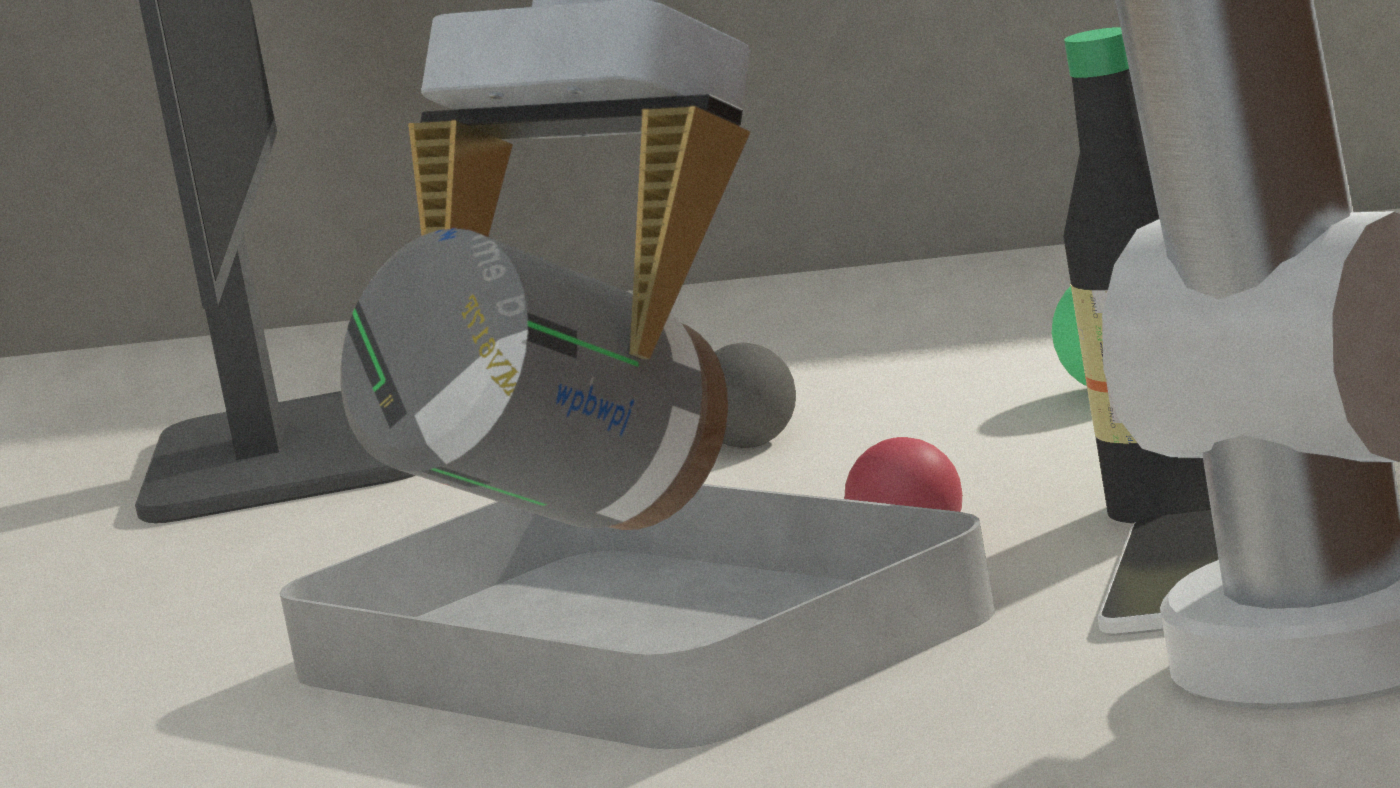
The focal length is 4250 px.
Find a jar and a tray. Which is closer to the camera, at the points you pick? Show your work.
Jar: at (528, 385), depth ~ 132.7 cm
Tray: at (642, 607), depth ~ 202.1 cm
Compare the depths: 132.7 < 202.1
Answer: jar
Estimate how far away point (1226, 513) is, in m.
1.74
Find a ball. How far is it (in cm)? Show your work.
Position in the image: (755, 394)
Edge pixels: (753, 344), (761, 444)
Span in pixels = sqrt((761 - 753)**2 + (444 - 344)**2) = 100 px
Real span ~ 5.4 cm
Depth = focal length * real span / span in pixels = 4250 * 5.4 / 100 = 229.5 cm
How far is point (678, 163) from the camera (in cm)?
135.5
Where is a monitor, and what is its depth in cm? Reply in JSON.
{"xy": [216, 208], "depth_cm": 224.5}
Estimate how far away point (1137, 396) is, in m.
1.74
